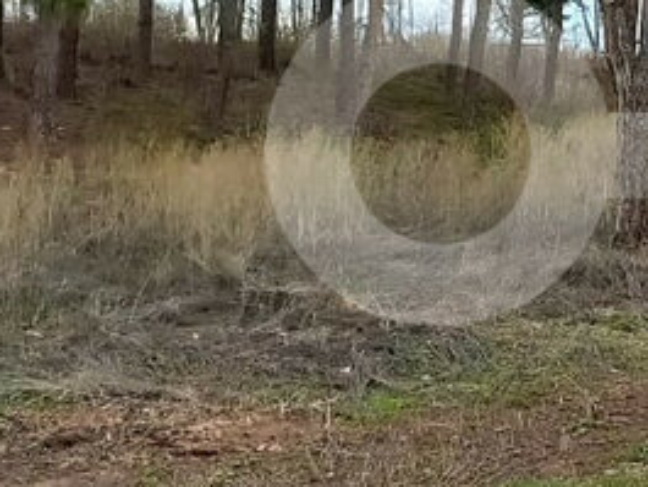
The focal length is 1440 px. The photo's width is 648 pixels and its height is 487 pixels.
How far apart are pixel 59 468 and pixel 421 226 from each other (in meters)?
5.90

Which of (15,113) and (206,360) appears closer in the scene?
(206,360)

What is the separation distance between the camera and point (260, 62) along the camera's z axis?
33.2m

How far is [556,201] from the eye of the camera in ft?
41.7

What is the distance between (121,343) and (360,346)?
133 centimetres

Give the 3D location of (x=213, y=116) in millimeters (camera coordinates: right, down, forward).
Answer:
(-1719, -2100, 24850)

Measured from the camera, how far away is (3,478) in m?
6.25

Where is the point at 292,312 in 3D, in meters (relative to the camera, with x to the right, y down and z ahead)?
(-0.18, 0.43, 9.43)

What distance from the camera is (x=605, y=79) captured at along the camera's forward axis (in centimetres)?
2479

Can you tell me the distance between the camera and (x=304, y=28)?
39442 mm

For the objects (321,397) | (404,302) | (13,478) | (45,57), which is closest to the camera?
(13,478)

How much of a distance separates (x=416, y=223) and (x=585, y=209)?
1.75 meters

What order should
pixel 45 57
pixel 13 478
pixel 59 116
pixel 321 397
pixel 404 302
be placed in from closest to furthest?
pixel 13 478, pixel 321 397, pixel 404 302, pixel 45 57, pixel 59 116

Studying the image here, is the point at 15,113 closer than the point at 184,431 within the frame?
No

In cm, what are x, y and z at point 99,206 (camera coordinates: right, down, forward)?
(-161, -27, 1136)

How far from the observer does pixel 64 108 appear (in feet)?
83.3

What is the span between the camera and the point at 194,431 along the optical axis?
6983 mm

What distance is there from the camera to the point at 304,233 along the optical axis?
11.1 metres

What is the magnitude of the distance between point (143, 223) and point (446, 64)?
22.8 meters

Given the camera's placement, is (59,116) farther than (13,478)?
Yes

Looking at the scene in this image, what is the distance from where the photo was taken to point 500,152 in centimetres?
1489

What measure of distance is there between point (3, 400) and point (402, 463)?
2.08m

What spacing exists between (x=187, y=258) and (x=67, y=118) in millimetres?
14768
